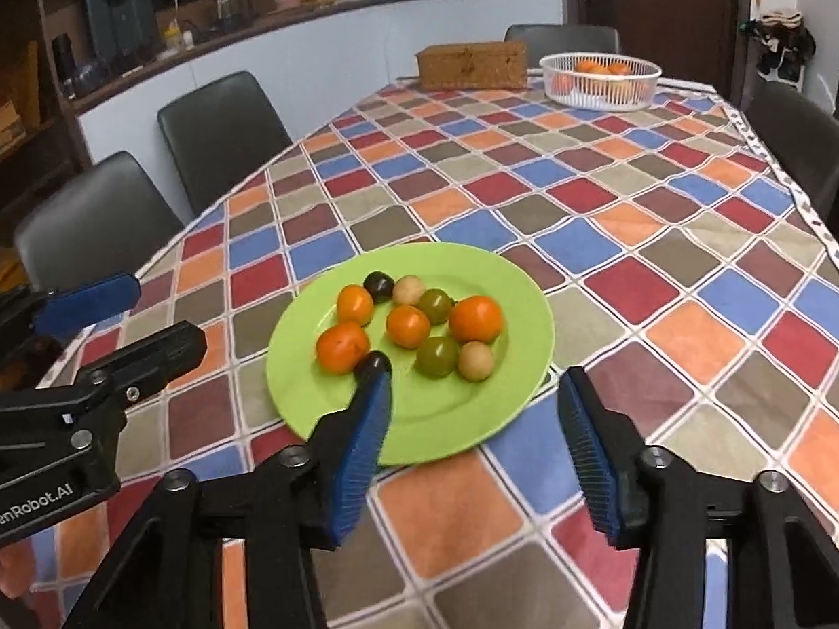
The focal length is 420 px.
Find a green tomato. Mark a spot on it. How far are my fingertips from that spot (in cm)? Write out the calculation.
Where the fingertips would meet: at (478, 379), depth ~ 12.9 cm
Green tomato: at (436, 358), depth ~ 27.9 cm
Ahead = object depth - fingertip depth = 27.9 - 12.9 = 15.0 cm
Right of the fingertips ~ -2.7 cm
Down from the fingertips ~ 2.8 cm
Distance = sqrt(ahead**2 + right**2 + down**2) = sqrt(15.0**2 + (-2.7)**2 + 2.8**2) = 15.5 cm
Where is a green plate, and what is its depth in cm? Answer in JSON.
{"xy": [440, 416], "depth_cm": 25.4}
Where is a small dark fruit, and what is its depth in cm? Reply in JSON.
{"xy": [379, 284], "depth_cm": 34.4}
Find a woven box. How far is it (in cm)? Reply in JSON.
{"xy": [489, 64], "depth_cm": 87.7}
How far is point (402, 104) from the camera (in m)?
0.875
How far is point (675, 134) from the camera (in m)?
0.642
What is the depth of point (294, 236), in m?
0.466
